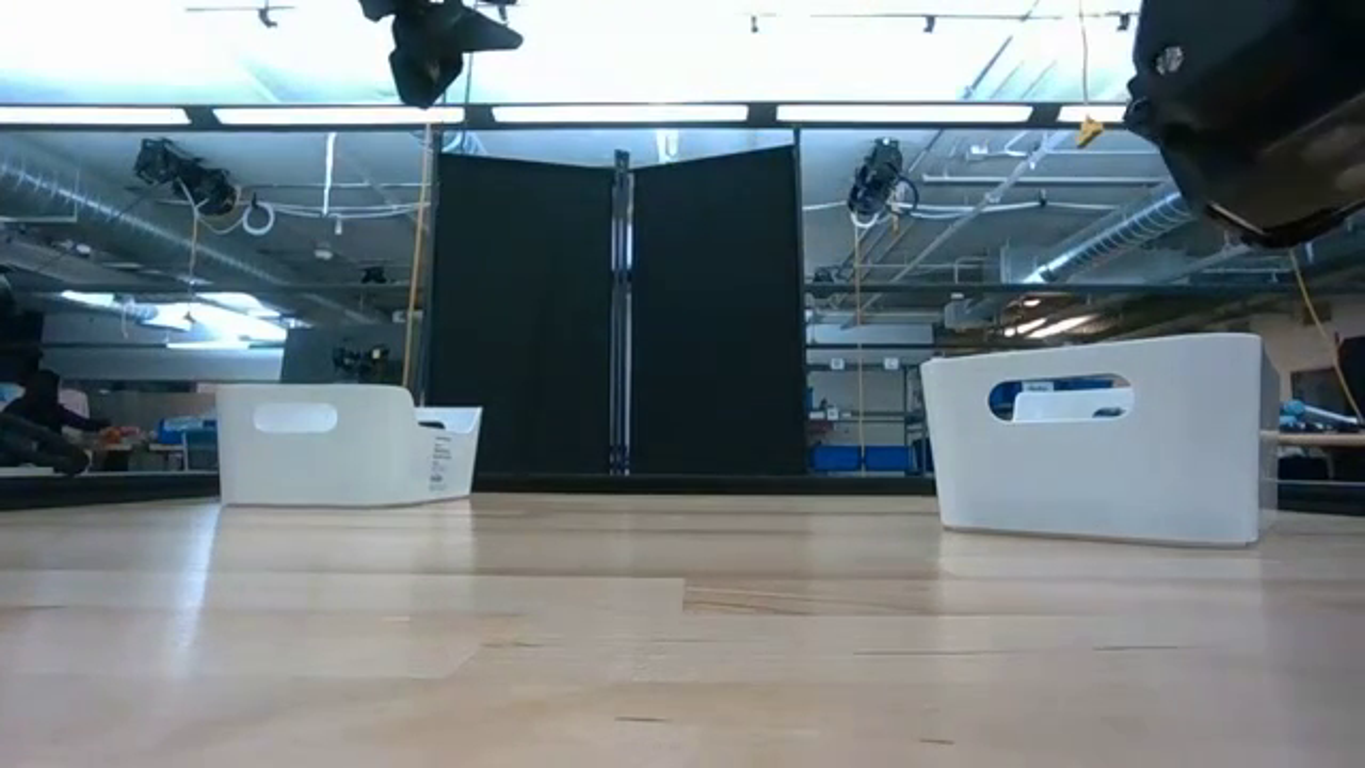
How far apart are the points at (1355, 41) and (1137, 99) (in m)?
0.072
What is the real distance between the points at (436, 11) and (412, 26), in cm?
2.0
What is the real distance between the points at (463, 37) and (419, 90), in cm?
6.6
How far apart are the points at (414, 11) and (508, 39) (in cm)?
7.4
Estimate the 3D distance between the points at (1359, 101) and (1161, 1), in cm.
4.0
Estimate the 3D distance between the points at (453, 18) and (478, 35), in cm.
2.8
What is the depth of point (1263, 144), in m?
0.135
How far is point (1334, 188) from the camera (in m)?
0.152
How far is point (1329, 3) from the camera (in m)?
0.076
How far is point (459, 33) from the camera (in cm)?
47.3
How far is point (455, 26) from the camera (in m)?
0.476
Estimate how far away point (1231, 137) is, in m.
0.140
